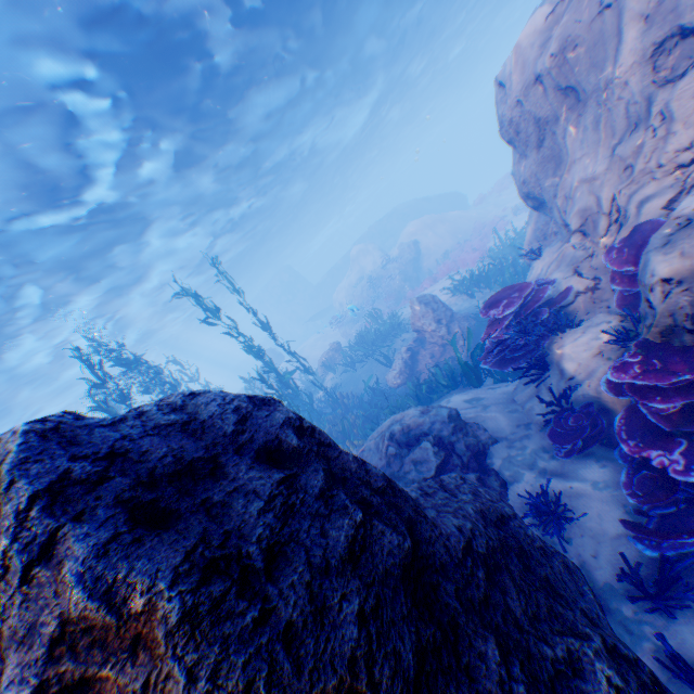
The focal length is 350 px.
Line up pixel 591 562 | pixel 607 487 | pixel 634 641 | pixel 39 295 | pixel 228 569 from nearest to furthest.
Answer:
1. pixel 228 569
2. pixel 634 641
3. pixel 591 562
4. pixel 607 487
5. pixel 39 295

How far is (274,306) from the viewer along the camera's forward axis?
48.8 m

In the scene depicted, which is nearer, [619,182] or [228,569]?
[228,569]

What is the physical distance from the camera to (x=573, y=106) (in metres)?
6.39

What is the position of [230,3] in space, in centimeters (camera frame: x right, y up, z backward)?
(-354, 1042, -1054)

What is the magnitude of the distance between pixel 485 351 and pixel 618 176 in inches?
131

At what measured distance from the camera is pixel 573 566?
241 centimetres

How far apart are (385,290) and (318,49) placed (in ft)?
45.1

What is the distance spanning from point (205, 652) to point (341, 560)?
621 millimetres

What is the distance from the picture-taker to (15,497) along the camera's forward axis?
1.38m

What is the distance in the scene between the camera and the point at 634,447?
3.56m

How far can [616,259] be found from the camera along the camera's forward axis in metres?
4.68

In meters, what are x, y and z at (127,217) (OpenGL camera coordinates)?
(-9.77, 5.77, -15.45)

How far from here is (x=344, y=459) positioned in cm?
239

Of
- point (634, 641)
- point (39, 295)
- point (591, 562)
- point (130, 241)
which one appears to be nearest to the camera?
point (634, 641)

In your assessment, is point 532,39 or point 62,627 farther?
point 532,39

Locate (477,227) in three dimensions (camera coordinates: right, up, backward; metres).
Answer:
(9.63, 8.83, -25.56)

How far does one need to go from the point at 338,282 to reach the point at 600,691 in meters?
41.5

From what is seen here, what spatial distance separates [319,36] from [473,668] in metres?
20.1

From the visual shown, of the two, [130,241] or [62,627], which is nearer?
[62,627]

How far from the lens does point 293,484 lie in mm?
1903

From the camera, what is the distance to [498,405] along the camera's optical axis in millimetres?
6227

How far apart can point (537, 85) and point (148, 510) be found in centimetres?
903
